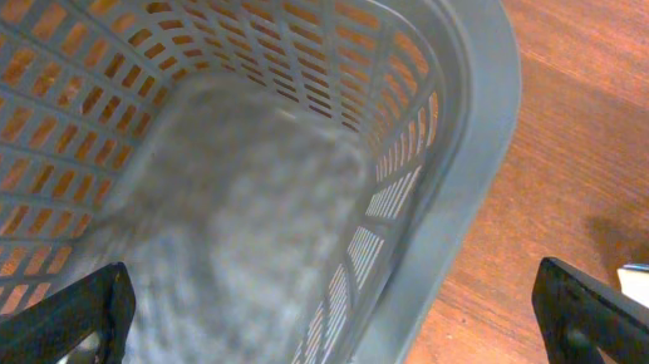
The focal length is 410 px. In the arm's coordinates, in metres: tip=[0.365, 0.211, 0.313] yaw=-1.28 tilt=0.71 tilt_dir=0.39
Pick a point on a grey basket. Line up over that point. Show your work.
Grey basket: pixel (102, 5)
Going straight down, the gripper lands at: (363, 252)
Error right in the image ≈ -0.193 m
Error up in the image ≈ 0.182 m
Image right, in the arm's axes = (cos(yaw), sin(yaw)) = (cos(-1.28), sin(-1.28)) = (0.287, -0.958)
Image up, in the arm's axes = (-sin(yaw), cos(yaw)) = (0.958, 0.287)
Move = error right · image right + error up · image up = -0.193 · (0.287, -0.958) + 0.182 · (0.958, 0.287) = (0.119, 0.237) m
Target = tip + move = (0.365, 0.211) + (0.119, 0.237) = (0.484, 0.448) m
Length of the move = √(0.119² + 0.237²) = 0.265 m
Lined up to begin with (within 0.02 m)? 0.265 ≥ 0.02, so no
